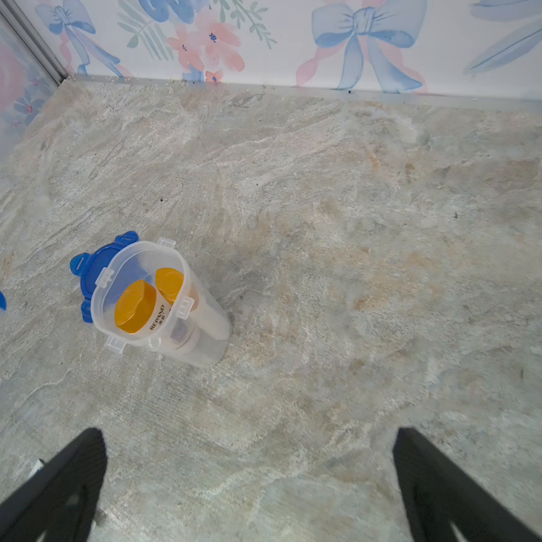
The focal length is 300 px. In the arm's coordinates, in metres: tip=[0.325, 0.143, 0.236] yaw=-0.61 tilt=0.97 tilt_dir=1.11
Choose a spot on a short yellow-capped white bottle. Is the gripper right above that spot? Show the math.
Short yellow-capped white bottle: pixel (135, 306)
Spot straight below the gripper: (307, 444)
Offset right in the picture: about -0.129 m
Offset up in the picture: about 0.094 m
Picture right, in the arm's axes = (cos(yaw), sin(yaw)) = (cos(-0.61), sin(-0.61)) = (0.820, -0.573)
Picture up, in the arm's axes = (-sin(yaw), cos(yaw)) = (0.573, 0.820)
Move = offset right * picture right + offset up * picture up = -0.129 * (0.820, -0.573) + 0.094 * (0.573, 0.820) = (-0.052, 0.151) m
Goal = tip + move = (0.325, 0.143) + (-0.052, 0.151) = (0.273, 0.294) m
Length of the move = sqrt((-0.052)^2 + 0.151^2) = 0.160 m
Lined up (within 0.02 m)? 0.160 >= 0.02, so no
